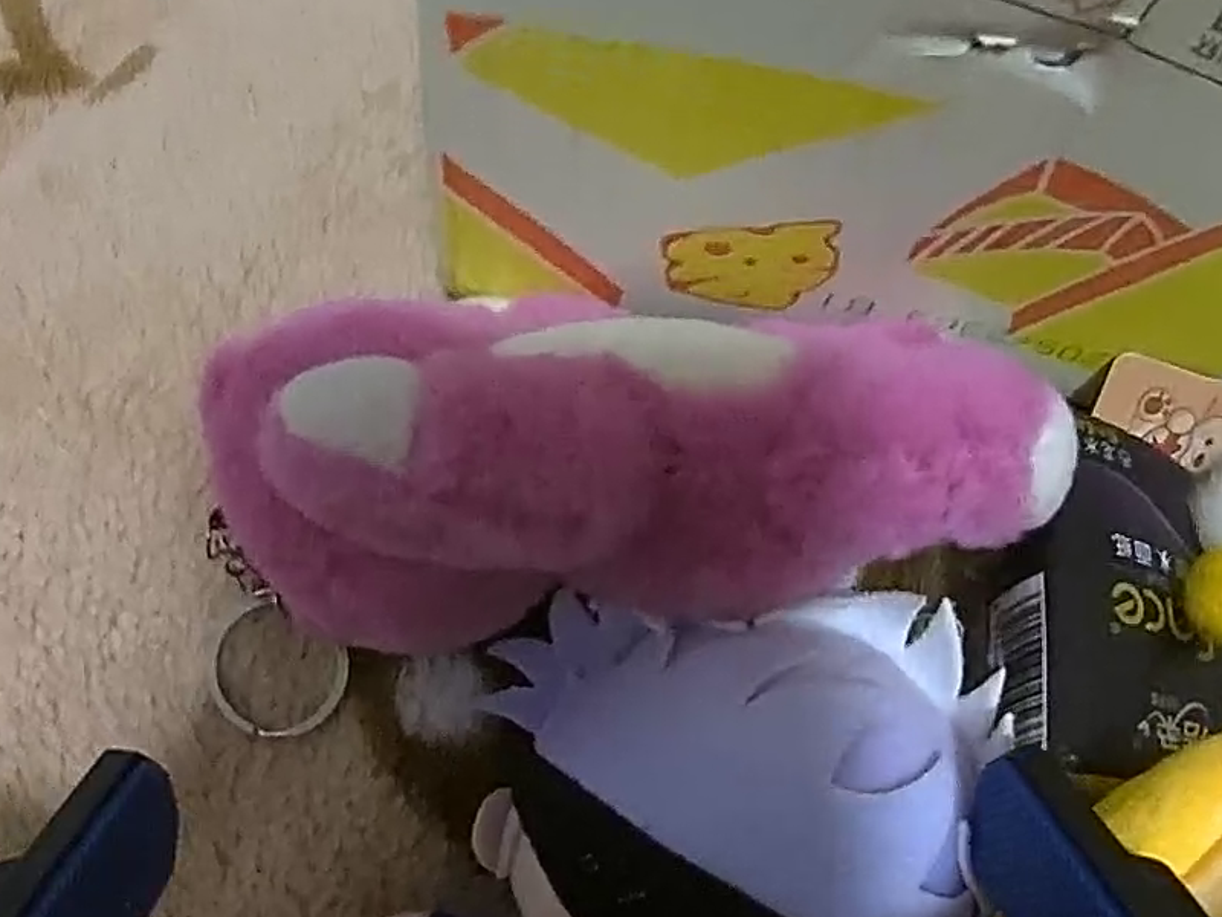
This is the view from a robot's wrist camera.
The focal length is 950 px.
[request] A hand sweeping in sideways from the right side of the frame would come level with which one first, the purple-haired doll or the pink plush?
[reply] The purple-haired doll.
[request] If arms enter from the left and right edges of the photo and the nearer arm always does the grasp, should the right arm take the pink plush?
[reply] No.
